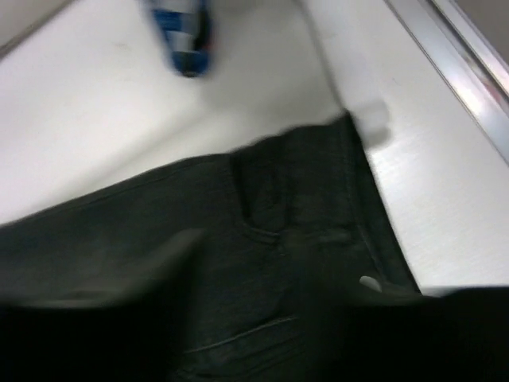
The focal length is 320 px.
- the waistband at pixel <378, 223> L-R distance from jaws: Right by 4.0 inches.
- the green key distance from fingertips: No green key in view.
